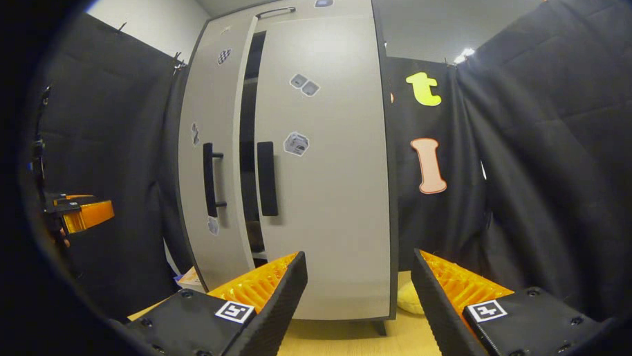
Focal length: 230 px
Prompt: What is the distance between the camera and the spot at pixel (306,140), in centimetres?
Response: That's 38.9 cm.

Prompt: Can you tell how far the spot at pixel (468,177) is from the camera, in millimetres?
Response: I'd estimate 1010 mm.

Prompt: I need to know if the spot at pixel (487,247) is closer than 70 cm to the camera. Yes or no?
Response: No

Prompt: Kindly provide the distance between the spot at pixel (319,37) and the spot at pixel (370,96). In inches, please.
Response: Straight line: 7.9 in.

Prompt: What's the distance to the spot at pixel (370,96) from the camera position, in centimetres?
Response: 38.6 cm, roughly.

